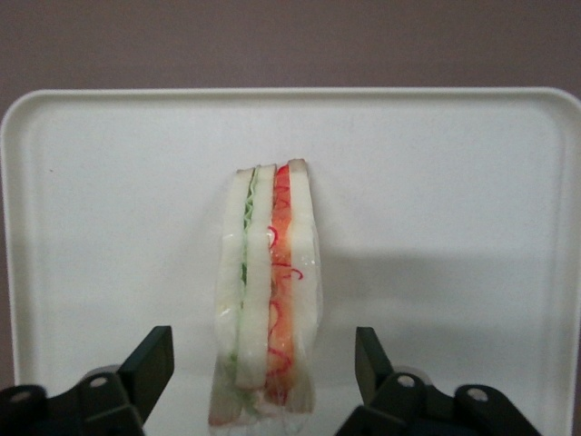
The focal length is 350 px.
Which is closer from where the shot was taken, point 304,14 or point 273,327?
point 273,327

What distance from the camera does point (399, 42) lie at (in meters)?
0.224

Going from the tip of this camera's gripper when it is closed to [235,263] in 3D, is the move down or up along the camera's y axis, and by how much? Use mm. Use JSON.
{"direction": "up", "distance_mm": 31}

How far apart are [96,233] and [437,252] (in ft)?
0.765

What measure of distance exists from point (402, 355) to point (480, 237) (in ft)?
0.312

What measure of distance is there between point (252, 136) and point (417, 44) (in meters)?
0.120

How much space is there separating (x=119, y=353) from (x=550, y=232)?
12.07 inches

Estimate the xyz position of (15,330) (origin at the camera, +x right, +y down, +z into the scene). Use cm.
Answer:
(-19.6, 7.6, 24.8)

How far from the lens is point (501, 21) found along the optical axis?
22.0 centimetres

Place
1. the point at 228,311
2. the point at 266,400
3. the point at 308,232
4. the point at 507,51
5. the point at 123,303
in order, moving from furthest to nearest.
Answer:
the point at 123,303
the point at 507,51
the point at 308,232
the point at 228,311
the point at 266,400

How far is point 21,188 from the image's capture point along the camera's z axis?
9.57 inches

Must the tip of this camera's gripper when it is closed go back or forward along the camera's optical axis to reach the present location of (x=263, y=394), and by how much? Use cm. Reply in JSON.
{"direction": "back", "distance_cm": 2.0}

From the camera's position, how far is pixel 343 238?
0.770 feet

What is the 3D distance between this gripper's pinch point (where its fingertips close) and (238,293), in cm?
2.4

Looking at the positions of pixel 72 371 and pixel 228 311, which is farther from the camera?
pixel 72 371

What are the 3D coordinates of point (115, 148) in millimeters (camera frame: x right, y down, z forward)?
(-121, -51, 239)

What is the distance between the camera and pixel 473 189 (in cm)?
22.9

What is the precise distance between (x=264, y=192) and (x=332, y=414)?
0.534 feet

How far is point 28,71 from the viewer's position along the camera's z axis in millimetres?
239

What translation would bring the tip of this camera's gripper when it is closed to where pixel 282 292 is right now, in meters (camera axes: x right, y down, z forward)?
(0.007, -0.019, 0.007)

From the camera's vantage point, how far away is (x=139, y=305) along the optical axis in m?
0.248

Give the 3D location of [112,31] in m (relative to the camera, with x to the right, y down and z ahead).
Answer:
(-0.121, -0.128, 0.234)

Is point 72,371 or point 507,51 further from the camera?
point 72,371

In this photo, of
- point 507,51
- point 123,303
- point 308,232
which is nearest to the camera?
point 308,232

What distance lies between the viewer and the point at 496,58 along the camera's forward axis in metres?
0.222

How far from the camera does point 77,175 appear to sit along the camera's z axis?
242 millimetres

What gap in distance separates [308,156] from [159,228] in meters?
0.113
